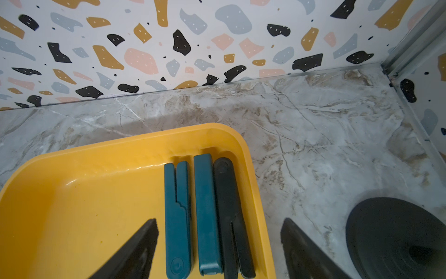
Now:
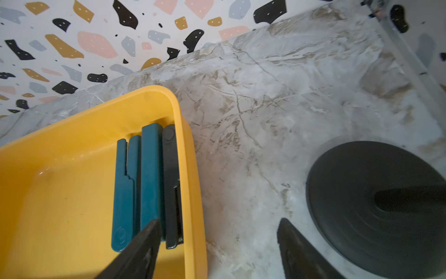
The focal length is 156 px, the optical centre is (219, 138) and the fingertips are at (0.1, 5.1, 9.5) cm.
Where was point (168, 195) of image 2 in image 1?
[225, 229]
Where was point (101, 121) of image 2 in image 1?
[153, 145]
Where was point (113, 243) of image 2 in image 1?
[168, 272]
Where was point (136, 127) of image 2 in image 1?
[181, 152]
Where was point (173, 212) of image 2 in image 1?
[231, 247]
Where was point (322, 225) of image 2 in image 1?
[365, 270]
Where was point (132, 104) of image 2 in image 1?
[192, 135]
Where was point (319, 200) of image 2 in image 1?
[363, 246]
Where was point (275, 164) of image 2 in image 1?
[317, 207]
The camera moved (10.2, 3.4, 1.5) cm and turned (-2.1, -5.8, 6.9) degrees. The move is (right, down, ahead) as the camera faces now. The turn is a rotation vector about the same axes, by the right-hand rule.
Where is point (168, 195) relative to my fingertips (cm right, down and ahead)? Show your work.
Same point in image 1: (225, 229)
Lens distortion: small
Corrected for the turn = (225, 229) rotated by (2.1, 5.8, -6.9) degrees = (251, 220)
Disparity in x = 251 - 168 = 83 px
Pixels from centre = 251 - 219 = 32 px
Depth = (focal length × move right - pixels from centre × move ahead) / disparity = (156 × 10.2 - 32 × 1.5) / 83 = (1591.2 - 48) / 83 = 1543.2 / 83 = 18.6 cm
Right of the camera ≈ -6.1 cm
Down from the camera ≈ 6.3 cm
Offset = (right, down, depth) - fingertips = (-6.1, 6.3, 18.6) - (0.1, 5.1, 9.5) = (-6.2, 1.2, 9.1) cm
Between the fingers? no
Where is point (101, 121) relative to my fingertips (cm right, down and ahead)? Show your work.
Same point in image 1: (153, 145)
Lens distortion: small
Corrected for the turn = (153, 145) rotated by (2.1, 5.8, -6.9) degrees = (172, 146)
Disparity in x = 172 - 101 = 71 px
Pixels from centre = 172 - 219 = -47 px
Depth = (focal length × move right - pixels from centre × move ahead) / disparity = (156 × 10.2 - (-47) × 1.5) / 71 = (1591.2 - (-70.5)) / 71 = 1661.7 / 71 = 23.4 cm
Right of the camera ≈ -17.8 cm
Down from the camera ≈ -2.4 cm
Offset = (right, down, depth) - fingertips = (-17.8, -2.4, 23.4) - (0.1, 5.1, 9.5) = (-17.9, -7.5, 13.9) cm
Between the fingers? no
